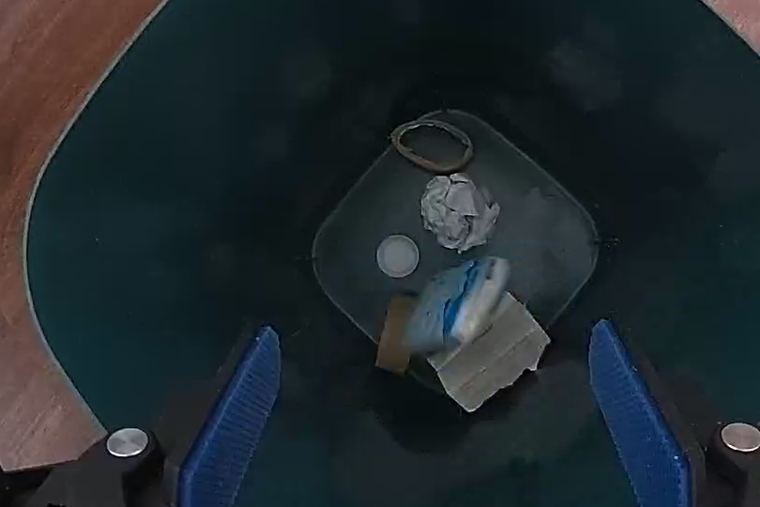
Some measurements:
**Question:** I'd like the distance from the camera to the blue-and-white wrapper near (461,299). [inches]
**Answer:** 14.3 inches

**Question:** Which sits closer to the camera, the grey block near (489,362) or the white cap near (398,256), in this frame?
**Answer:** The grey block

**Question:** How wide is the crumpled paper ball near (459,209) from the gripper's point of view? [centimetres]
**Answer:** 5.6 centimetres

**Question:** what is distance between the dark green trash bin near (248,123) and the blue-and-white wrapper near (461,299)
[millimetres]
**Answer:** 179 millimetres

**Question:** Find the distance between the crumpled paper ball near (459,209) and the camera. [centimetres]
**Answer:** 39.8 centimetres

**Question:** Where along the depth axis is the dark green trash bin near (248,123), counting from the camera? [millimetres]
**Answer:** 260 millimetres

